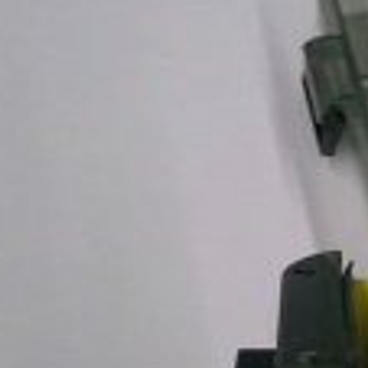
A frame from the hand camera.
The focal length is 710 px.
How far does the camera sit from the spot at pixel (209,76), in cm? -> 23.9 cm
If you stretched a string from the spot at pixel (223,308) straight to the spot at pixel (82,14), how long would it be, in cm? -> 11.2 cm
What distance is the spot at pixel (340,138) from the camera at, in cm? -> 20.5 cm
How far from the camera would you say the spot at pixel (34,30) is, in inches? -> 10.0 in
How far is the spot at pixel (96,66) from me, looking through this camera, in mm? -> 246 mm
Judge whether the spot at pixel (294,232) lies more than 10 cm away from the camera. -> yes
